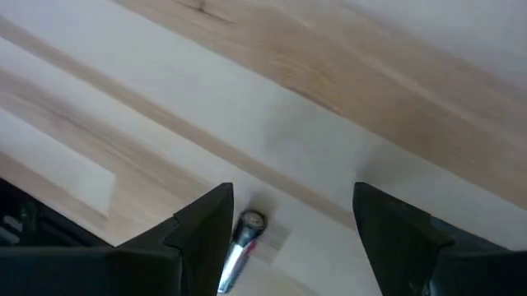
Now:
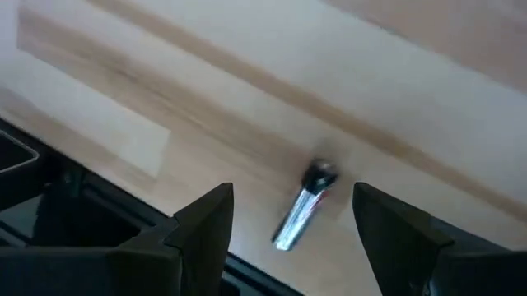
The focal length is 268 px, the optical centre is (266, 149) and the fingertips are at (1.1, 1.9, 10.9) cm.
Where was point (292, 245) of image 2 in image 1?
[229, 288]
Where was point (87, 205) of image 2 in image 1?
[45, 238]
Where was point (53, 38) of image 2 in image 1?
out of view
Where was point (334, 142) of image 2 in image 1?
[264, 195]
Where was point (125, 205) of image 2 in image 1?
[80, 239]
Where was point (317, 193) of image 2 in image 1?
[245, 245]
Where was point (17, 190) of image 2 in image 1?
out of view
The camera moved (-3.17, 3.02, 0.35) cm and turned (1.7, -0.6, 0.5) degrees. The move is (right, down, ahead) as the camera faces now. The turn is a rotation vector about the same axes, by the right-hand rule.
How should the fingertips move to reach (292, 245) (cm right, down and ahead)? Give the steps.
Same point in image 1: (229, 288)
Lens distortion: small
With the camera's turn undone = (229, 288) rotated by (-1.7, 0.6, -0.5) degrees = (233, 298)
Disparity in x = 233 - 292 = -59 px
Pixels from centre = 233 - 266 = -33 px
Depth = (focal length * move right - pixels from centre * move ahead) / disparity = (268 * (-3.17) - (-33) * 0.35) / (-59) = (-849.56 - (-11.55)) / (-59) = -838.01 / (-59) = 14.2 cm
Right of the camera = (x - centre x) * depth / focal length = (292 - 266) * 14.2 / 268 = 1.4 cm
Down from the camera = (y - centre y) * depth / focal length = (245 - 149) * 14.2 / 268 = 5.1 cm
From the fingertips = (right, down, depth) - fingertips = (1.4, 5.1, 14.2) - (1.1, 1.9, 10.9) = (0.3, 3.2, 3.3) cm
Is that point where the fingertips would close? no
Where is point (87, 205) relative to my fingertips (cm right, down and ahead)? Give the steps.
Same point in image 1: (45, 238)
Lens distortion: small
With the camera's turn undone = (45, 238) rotated by (-1.7, 0.6, -0.5) degrees = (48, 248)
Disparity in y = 248 - 205 = 43 px
Pixels from centre = 248 - 149 = 99 px
Depth = (focal length * move down - pixels from centre * move ahead) / disparity = (268 * 3.02 - 99 * 0.35) / 43 = (809.36 - 34.65) / 43 = 774.71 / 43 = 18.0 cm
Right of the camera = (x - centre x) * depth / focal length = (87 - 266) * 18.0 / 268 = -12.0 cm
Down from the camera = (y - centre y) * depth / focal length = (205 - 149) * 18.0 / 268 = 3.8 cm
From the fingertips = (right, down, depth) - fingertips = (-12.0, 3.8, 18.0) - (1.1, 1.9, 10.9) = (-13.1, 1.9, 7.1) cm
Is that point where the fingertips would close? no
